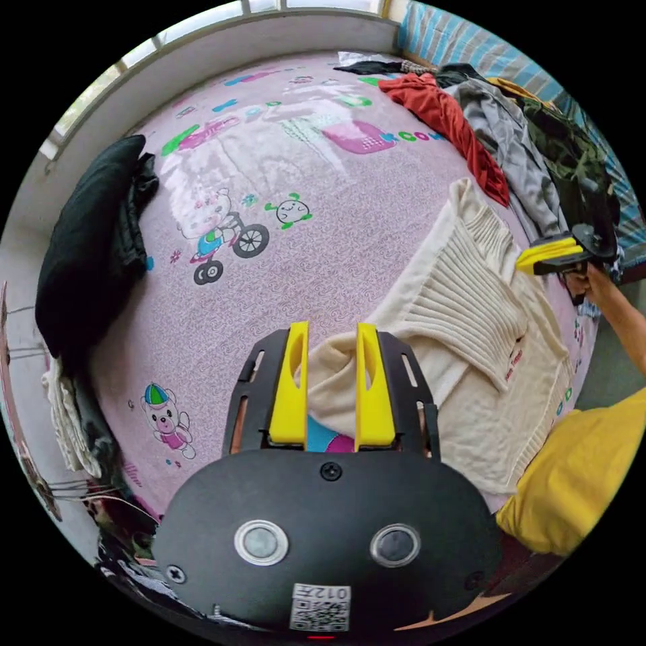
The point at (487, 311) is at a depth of 21.3 cm.
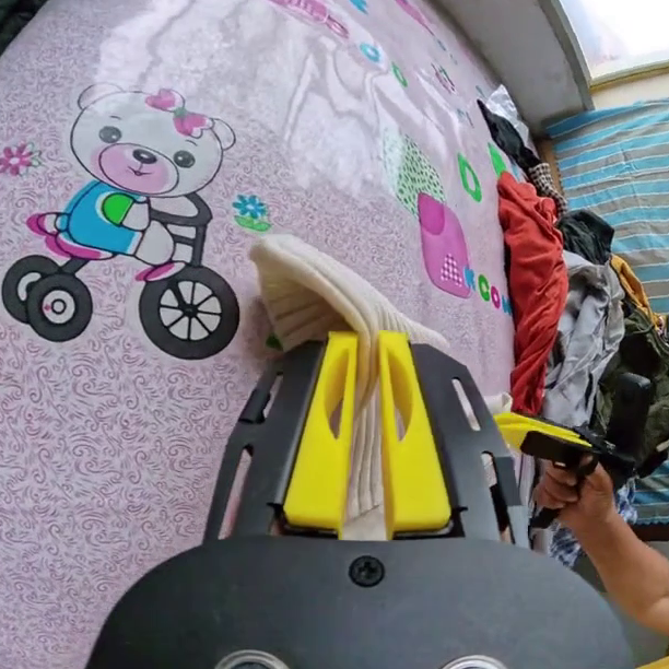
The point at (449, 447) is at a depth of 7.4 cm.
